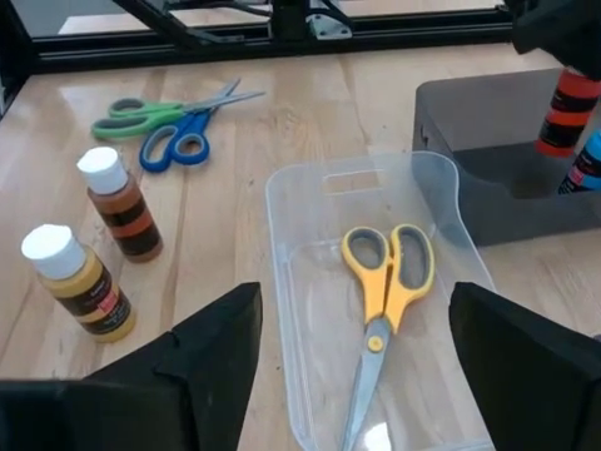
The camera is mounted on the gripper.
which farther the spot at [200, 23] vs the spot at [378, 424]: spot at [200, 23]
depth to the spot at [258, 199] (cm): 38.5
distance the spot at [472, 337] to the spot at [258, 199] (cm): 30.9
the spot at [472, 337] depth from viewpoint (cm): 8.9
